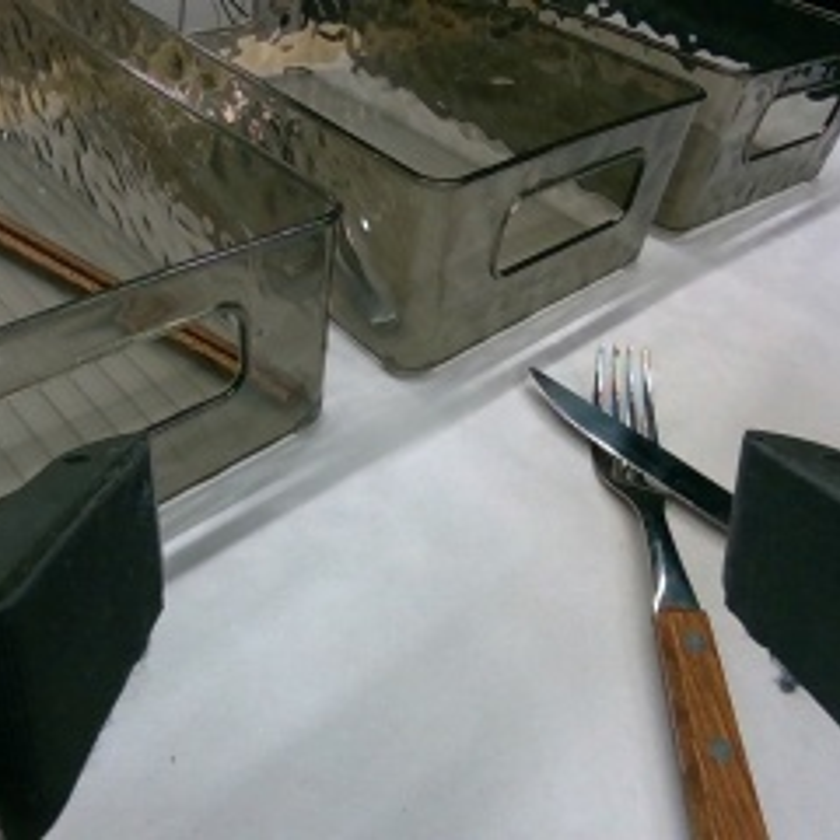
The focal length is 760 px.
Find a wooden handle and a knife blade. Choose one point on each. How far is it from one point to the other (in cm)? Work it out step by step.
Wooden handle: at (722, 806), depth: about 16.3 cm
Knife blade: at (624, 446), depth: about 25.0 cm
Difference in the image plane: about 7.6 cm
Depth difference = 25.0 - 16.3 = 8.7 cm
Distance = sqrt(difference in the image plane^2 + depth difference^2) = sqrt(7.6^2 + 8.7^2) = 11.6 cm
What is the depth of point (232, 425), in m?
0.220
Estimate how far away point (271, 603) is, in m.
0.201
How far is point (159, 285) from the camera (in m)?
0.170
